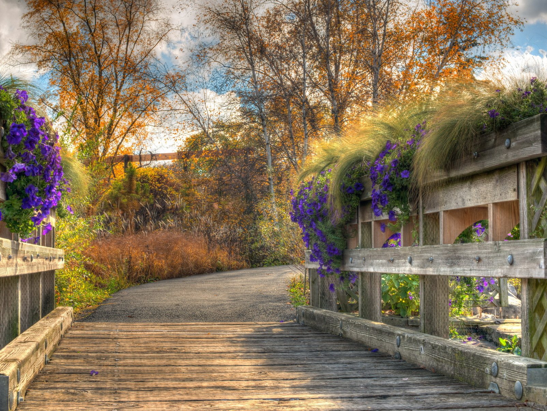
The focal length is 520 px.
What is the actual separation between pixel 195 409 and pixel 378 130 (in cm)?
253

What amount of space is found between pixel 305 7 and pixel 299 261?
659 cm

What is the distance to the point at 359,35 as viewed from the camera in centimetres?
1210

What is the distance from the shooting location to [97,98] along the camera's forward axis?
1698 centimetres

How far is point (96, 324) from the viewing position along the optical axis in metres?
5.10

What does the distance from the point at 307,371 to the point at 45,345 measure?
170 centimetres

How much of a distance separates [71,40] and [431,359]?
1698cm

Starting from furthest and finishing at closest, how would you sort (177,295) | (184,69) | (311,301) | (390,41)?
(184,69) > (390,41) > (177,295) > (311,301)

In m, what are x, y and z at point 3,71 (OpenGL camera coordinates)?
(-1.72, 0.86, -3.26)

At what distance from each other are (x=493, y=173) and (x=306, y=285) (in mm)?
5193

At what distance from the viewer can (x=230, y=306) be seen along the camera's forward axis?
25.2ft

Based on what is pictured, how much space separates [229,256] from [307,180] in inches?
323

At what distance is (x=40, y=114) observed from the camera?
3305mm

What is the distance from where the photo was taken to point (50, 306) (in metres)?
4.74

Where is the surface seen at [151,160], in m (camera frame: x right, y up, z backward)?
(-5.26, 1.94, -22.20)

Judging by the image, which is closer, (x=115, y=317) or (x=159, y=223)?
(x=115, y=317)

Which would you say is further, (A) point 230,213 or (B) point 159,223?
(A) point 230,213

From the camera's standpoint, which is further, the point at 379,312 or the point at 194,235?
the point at 194,235

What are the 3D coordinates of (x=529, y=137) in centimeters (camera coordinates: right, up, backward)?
(125, 33, -255)

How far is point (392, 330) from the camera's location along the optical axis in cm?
370

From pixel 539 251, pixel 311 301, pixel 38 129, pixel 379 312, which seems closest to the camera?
pixel 539 251

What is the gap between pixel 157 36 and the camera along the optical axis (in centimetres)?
1815

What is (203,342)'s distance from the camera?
14.3ft
